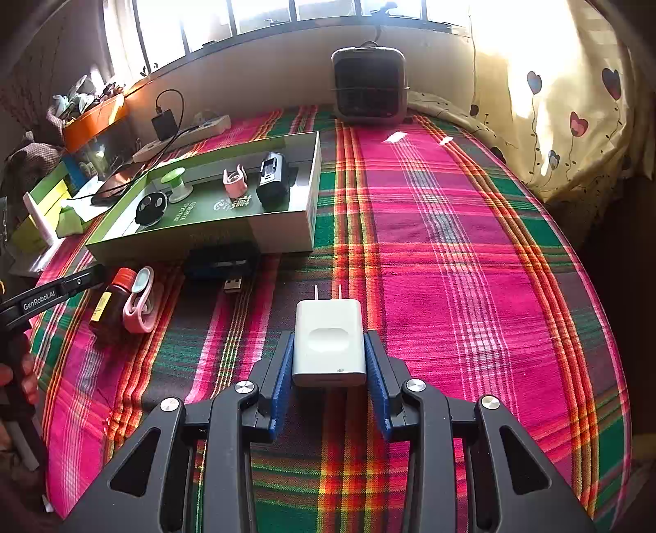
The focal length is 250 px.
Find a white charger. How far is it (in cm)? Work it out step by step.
Location: (329, 341)
Edges: (294, 336), (363, 336)
Apparent size = 363 - 294 = 69 px
Actual size ≈ 3.2 cm
Depth = focal length · actual size / apparent size = 250 · 3.2 / 69 = 11.6 cm
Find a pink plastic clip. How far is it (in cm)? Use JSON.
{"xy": [140, 311], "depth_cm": 13.4}
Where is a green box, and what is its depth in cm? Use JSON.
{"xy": [253, 221], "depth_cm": 15.5}
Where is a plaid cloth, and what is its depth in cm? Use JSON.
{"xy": [472, 287], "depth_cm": 14.2}
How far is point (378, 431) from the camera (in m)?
0.099
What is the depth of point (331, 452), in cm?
9.5
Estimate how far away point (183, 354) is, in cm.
13.4
